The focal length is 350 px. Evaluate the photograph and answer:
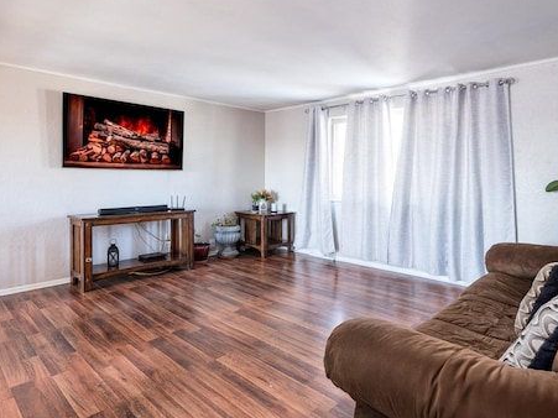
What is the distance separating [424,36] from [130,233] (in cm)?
387

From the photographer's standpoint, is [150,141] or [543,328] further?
[150,141]

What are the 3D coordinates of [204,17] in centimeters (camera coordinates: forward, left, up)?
(234, 51, 132)

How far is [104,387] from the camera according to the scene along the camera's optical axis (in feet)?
6.76

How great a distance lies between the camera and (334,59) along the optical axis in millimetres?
3147

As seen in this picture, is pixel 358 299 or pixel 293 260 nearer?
pixel 358 299

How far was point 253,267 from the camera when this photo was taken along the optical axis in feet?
15.2

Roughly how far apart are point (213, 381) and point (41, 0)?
255 cm

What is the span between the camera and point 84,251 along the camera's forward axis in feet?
12.0

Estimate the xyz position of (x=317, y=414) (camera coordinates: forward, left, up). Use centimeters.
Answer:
(180, -20, -102)

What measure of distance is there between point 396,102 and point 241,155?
252 centimetres

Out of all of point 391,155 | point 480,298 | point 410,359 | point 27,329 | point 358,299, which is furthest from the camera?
point 391,155

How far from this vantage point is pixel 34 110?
3.69m

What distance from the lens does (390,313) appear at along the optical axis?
3058 mm

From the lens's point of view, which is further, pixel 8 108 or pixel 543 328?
pixel 8 108

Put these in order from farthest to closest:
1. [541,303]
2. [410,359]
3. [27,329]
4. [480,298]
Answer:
[27,329] → [480,298] → [541,303] → [410,359]

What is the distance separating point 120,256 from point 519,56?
474cm

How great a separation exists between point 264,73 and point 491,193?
2.66 meters

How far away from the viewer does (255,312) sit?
3.12 meters

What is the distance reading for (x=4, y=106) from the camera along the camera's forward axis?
3.53 m

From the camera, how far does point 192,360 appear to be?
92.0 inches

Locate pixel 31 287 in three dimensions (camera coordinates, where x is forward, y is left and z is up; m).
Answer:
(3.81, 2.57, -0.80)

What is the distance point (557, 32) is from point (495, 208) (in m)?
1.64
